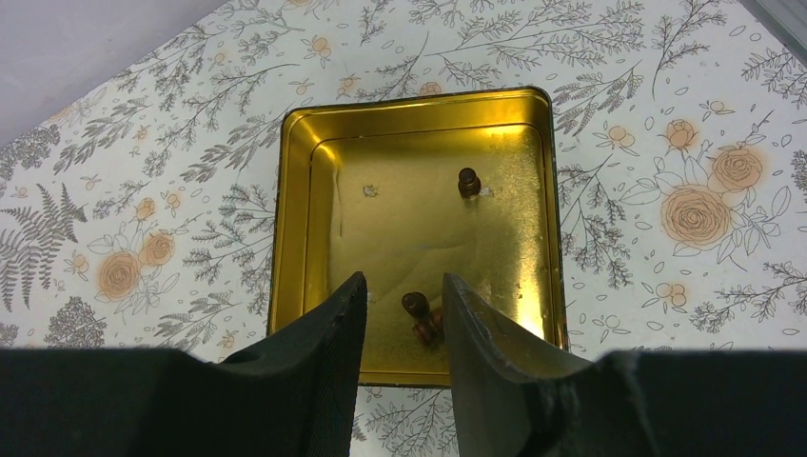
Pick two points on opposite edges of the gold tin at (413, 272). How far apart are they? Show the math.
Physical size: about 18.2 cm
Edge pixels: (402, 100), (421, 385)
Size in the image = sqrt((421 - 402)^2 + (385 - 100)^2) = 286 px
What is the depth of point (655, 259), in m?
0.26
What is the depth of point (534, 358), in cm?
7.4
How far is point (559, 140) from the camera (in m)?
0.28
